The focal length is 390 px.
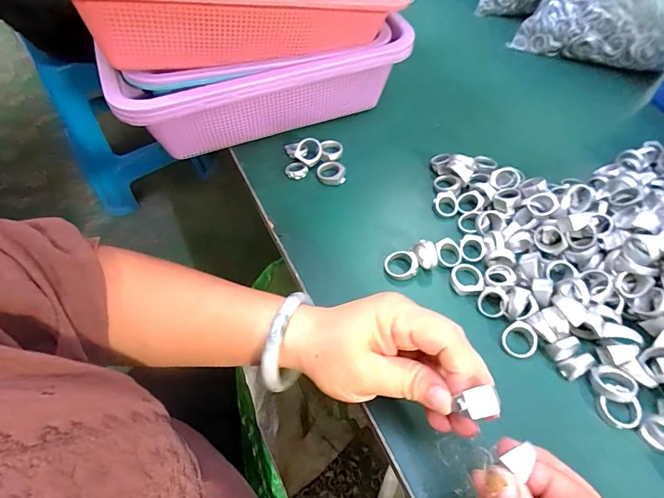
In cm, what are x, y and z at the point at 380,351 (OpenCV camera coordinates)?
(2.8, 5.9, 22.8)

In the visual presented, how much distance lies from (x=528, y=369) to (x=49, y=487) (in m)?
0.299

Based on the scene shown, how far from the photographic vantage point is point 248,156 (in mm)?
426

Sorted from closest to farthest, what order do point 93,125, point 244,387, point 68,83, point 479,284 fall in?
point 479,284 < point 244,387 < point 68,83 < point 93,125

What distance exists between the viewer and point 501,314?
312 mm

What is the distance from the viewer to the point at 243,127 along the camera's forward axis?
1.325ft

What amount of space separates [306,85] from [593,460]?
1.240ft

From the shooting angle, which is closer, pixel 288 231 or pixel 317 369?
pixel 317 369

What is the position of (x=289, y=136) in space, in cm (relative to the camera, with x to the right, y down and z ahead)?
(-4.7, -12.5, 43.8)

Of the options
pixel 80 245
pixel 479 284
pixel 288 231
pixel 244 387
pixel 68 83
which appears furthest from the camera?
pixel 68 83

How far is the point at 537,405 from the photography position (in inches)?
11.41

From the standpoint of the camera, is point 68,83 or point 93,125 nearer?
point 68,83

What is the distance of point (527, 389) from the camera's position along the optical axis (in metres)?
0.294

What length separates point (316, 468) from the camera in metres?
0.813

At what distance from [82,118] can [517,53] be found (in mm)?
1101

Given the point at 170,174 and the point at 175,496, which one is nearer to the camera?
the point at 175,496

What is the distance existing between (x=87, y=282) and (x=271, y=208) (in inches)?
6.88

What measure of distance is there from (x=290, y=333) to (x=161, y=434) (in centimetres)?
9.1

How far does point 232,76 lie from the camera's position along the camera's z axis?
0.356 meters

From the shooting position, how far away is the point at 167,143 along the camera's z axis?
38.2cm

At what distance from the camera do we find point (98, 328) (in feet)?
0.873

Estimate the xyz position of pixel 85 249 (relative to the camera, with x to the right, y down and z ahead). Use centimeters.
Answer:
(-16.8, 0.1, 26.7)
